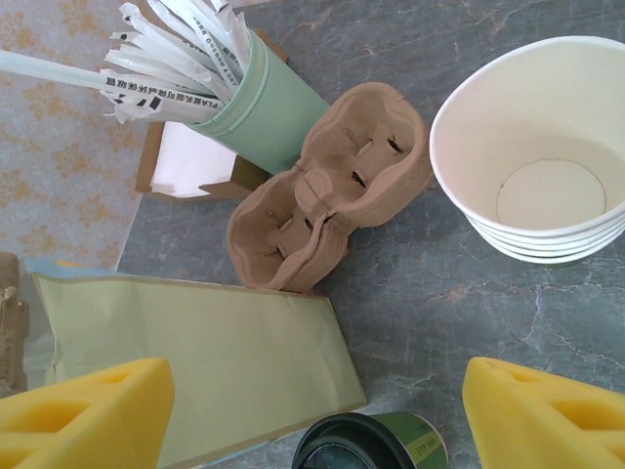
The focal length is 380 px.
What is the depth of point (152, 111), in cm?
28.1
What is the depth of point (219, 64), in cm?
35.9
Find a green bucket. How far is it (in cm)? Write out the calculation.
Location: (271, 111)
Edge pixels: (237, 152), (290, 68)
Size in pixels = √((290 − 237)² + (152 − 68)²) = 99 px
True size ≈ 9.5 cm
Depth = focal length × true size ÷ size in pixels = 380 × 9.5 ÷ 99 = 36.5 cm
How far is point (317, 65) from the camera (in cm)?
49.0
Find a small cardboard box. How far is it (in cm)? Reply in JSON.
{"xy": [248, 176], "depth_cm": 46.3}
